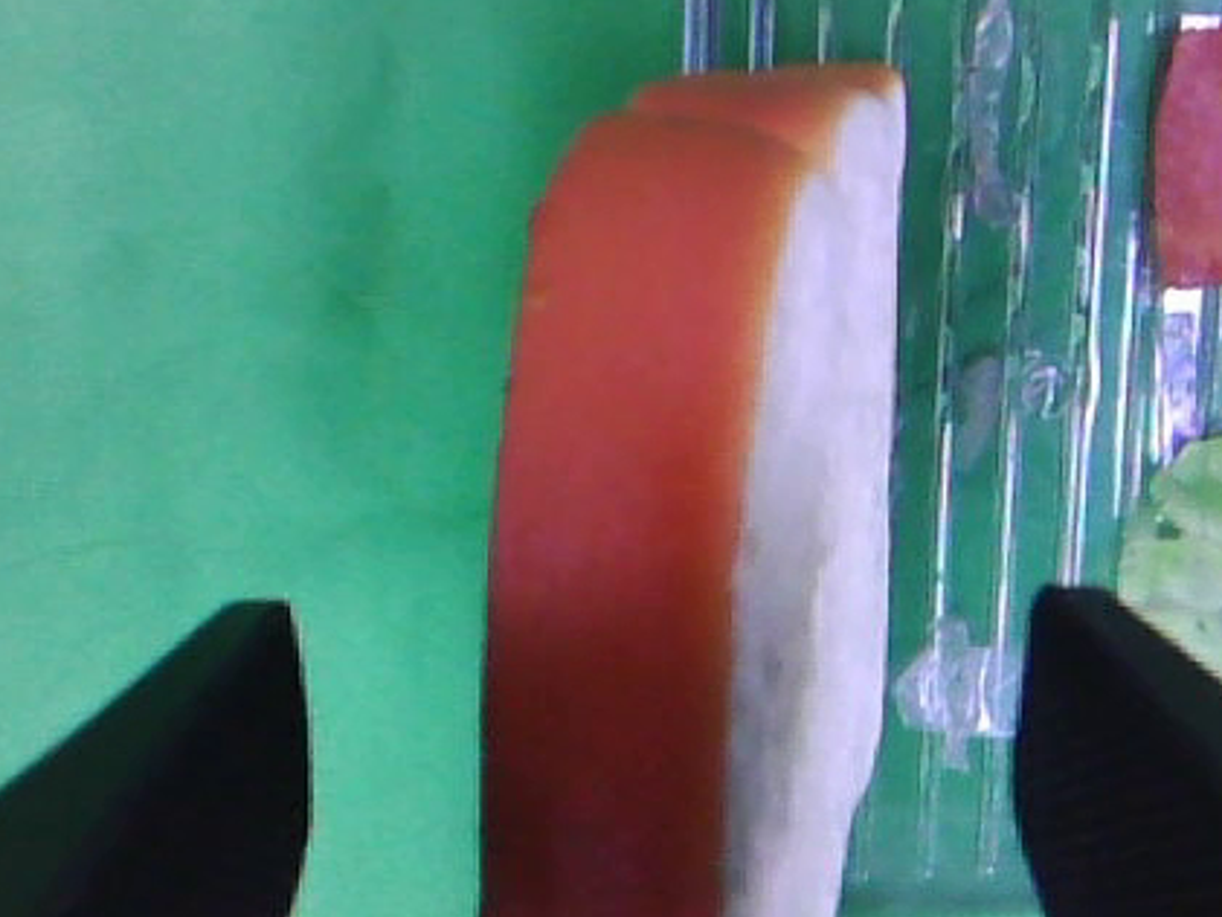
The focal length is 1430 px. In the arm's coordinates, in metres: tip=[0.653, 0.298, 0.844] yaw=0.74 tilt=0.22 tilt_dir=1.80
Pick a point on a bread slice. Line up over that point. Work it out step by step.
Bread slice: pixel (689, 555)
Where the gripper would land: (655, 696)
Error right in the picture: about 0.001 m
Error up in the picture: about 0.018 m
Picture right, in the arm's axes = (cos(yaw), sin(yaw)) = (cos(0.74), sin(0.74)) = (0.738, 0.674)
Picture up, in the arm's axes = (-sin(yaw), cos(yaw)) = (-0.674, 0.738)
Move = error right * picture right + error up * picture up = 0.001 * (0.738, 0.674) + 0.018 * (-0.674, 0.738) = (-0.011, 0.014) m
Target = tip + move = (0.653, 0.298) + (-0.011, 0.014) = (0.642, 0.312) m
Length of the move = sqrt((-0.011)^2 + 0.014^2) = 0.018 m
Lined up already (within 0.02 m)? 0.018 < 0.02, so yes
